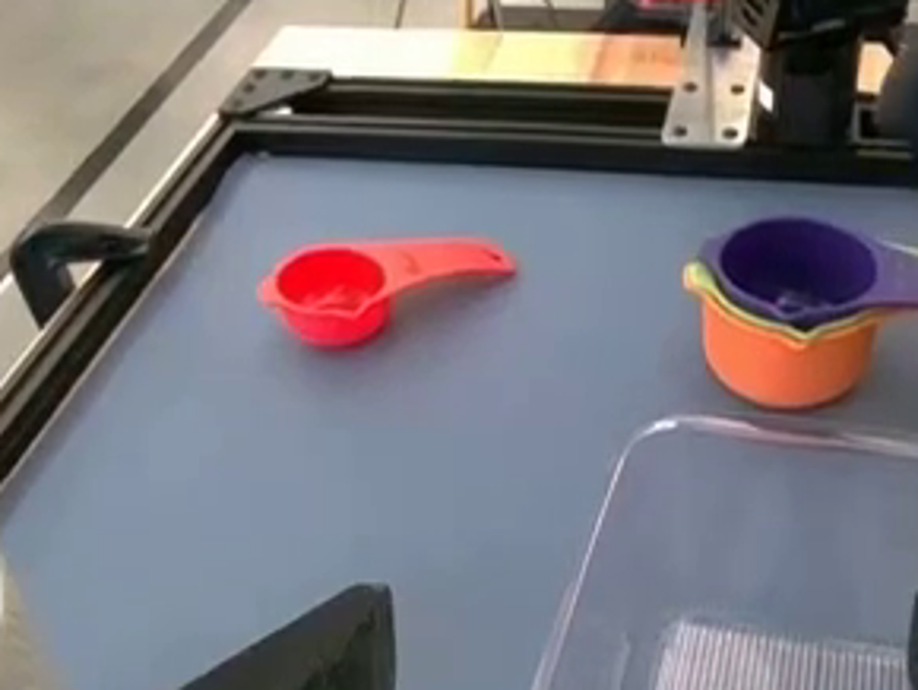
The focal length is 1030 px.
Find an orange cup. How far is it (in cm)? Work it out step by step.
Pixel: (783, 356)
Edges: (702, 326), (866, 373)
Apparent size = sqrt((866 - 702)^2 + (373 - 326)^2) = 171 px
True size ≈ 7.8 cm
Depth = focal length * true size / apparent size = 1030 * 7.8 / 171 = 47.0 cm
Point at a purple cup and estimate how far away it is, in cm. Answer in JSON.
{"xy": [802, 264], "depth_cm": 46.8}
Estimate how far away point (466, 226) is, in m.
0.600
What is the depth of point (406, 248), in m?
0.550
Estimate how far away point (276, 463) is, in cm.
48.0
